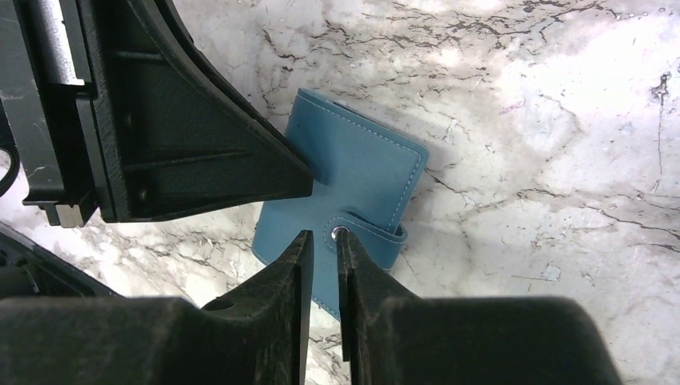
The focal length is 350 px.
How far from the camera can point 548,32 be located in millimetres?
139

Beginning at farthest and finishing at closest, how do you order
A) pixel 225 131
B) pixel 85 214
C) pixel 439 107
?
pixel 439 107 → pixel 225 131 → pixel 85 214

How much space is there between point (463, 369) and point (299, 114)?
0.531 ft

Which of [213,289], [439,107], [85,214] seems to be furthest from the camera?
[213,289]

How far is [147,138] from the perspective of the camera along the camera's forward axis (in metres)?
0.13

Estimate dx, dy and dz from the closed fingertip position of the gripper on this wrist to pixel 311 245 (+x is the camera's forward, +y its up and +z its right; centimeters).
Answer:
(-1.6, -0.1, -0.5)

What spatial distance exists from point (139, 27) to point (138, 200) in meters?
0.06

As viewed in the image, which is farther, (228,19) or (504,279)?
(228,19)

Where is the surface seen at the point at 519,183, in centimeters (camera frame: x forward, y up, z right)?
(15.6, 0.5, 8.0)

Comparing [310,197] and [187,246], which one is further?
[187,246]

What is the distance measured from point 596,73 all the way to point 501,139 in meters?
0.04

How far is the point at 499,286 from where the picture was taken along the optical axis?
170 mm

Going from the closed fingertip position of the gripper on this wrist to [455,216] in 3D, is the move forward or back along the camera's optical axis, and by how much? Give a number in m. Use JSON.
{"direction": "forward", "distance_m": 0.023}

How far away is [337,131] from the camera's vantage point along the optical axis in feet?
0.56

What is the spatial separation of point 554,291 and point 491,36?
0.12m

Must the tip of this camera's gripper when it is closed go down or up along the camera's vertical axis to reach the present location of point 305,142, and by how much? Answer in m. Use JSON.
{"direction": "up", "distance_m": 0.045}

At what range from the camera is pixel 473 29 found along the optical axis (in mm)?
150

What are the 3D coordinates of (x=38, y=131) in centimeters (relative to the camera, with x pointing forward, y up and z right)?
(10.8, 2.0, -9.6)

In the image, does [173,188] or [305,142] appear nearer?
[173,188]

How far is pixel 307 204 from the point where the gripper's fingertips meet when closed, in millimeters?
43

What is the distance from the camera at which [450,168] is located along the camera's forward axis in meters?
0.17

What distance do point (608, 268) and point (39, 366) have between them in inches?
7.27

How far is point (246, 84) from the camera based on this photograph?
20.8 cm

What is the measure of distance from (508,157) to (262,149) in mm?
109

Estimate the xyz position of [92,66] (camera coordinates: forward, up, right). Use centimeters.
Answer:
(10.9, 4.1, -7.9)

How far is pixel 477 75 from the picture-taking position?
0.15m

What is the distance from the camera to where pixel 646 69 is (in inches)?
5.05
